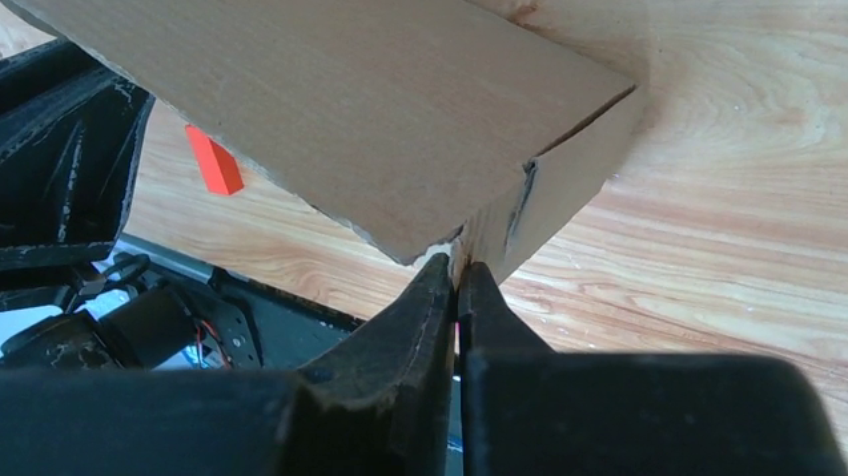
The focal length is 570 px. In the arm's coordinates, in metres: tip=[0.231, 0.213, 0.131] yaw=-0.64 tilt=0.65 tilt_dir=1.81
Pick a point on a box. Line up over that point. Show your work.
Box: at (438, 125)
Spot straight below the gripper: (612, 127)
Gap right in the picture ≈ -0.015 m
Gap up in the picture ≈ 0.031 m
Picture right, in the arm's axes = (cos(yaw), sin(yaw)) = (cos(-0.64), sin(-0.64)) = (0.802, -0.597)
Picture up, in the arm's axes = (-sin(yaw), cos(yaw)) = (0.597, 0.802)
Move = gap right * picture right + gap up * picture up = -0.015 * (0.802, -0.597) + 0.031 * (0.597, 0.802) = (0.006, 0.034) m
Target = tip + move = (0.231, 0.213) + (0.006, 0.034) = (0.237, 0.247) m
Length of the move = sqrt(0.006^2 + 0.034^2) = 0.035 m
Lined up already (within 0.02 m)? 0.035 >= 0.02, so no
